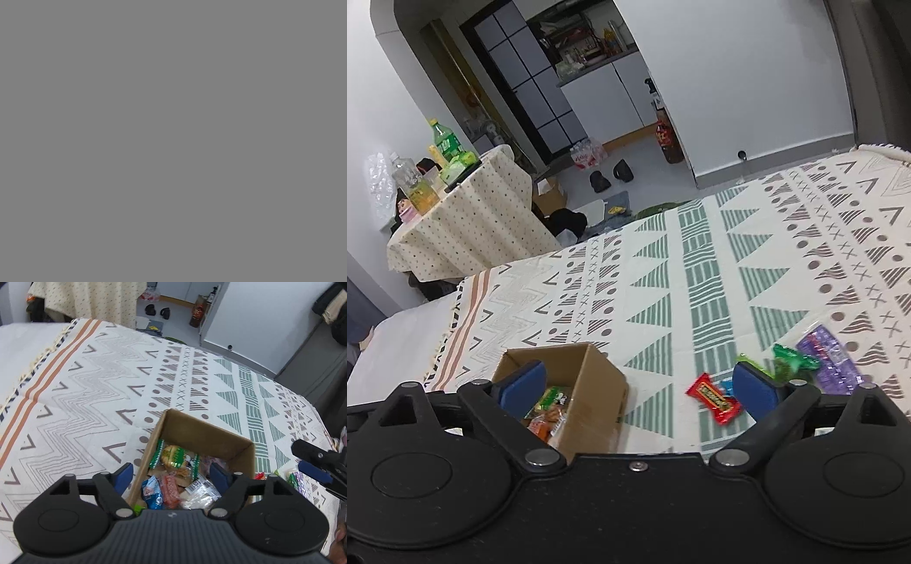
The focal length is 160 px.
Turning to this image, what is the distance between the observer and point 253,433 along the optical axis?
389 mm

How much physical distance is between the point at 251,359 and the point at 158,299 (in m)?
1.611

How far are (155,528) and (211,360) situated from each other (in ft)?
1.792

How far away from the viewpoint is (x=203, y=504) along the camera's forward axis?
0.227m

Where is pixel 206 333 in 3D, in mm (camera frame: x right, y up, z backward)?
(325, 867, -1300)

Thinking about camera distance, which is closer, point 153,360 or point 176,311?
point 153,360

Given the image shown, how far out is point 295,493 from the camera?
0.063m

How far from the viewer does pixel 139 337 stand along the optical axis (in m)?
0.486

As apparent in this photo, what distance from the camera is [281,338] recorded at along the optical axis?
1104 millimetres

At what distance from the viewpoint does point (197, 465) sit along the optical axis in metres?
0.276

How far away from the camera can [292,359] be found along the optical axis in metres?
1.218

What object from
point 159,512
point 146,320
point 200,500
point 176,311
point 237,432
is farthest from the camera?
point 176,311

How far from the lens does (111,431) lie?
0.296m

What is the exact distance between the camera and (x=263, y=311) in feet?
3.136

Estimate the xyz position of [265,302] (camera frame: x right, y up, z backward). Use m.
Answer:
(0.789, 1.037, -0.872)

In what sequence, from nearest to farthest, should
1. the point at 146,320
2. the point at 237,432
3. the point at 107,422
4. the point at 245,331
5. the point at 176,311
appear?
the point at 107,422, the point at 237,432, the point at 245,331, the point at 146,320, the point at 176,311

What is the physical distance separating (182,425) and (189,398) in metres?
0.162

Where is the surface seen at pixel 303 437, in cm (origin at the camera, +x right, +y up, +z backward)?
(47.8, -3.8, -44.1)

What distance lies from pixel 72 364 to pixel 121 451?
305 mm

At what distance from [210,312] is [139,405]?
1.435 meters

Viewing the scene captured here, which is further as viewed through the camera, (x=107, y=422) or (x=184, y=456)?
(x=107, y=422)

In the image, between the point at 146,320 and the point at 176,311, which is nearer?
the point at 146,320

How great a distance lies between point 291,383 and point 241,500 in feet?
5.568
